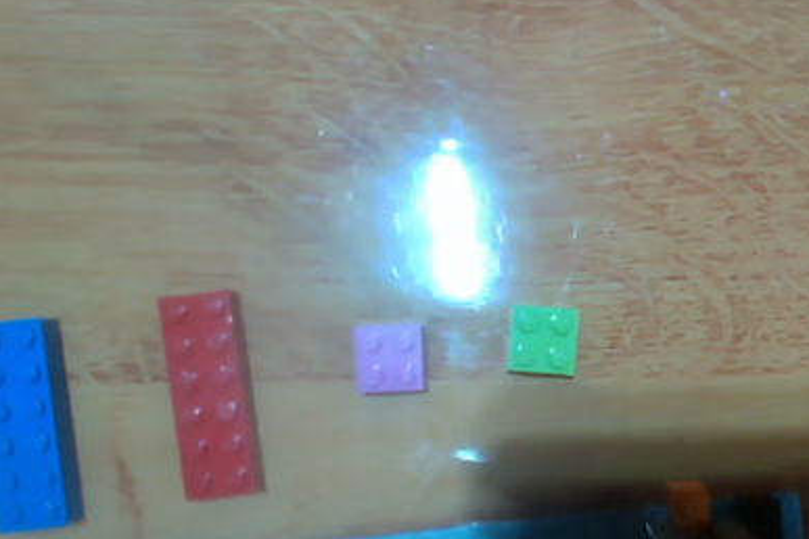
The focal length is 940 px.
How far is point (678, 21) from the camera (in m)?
0.236
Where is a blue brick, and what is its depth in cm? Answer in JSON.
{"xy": [15, 345], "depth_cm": 21.5}
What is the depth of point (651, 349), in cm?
23.7
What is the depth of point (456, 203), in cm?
23.3
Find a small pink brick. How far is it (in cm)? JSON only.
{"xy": [391, 349], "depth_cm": 22.4}
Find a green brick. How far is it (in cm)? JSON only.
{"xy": [544, 326], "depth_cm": 22.7}
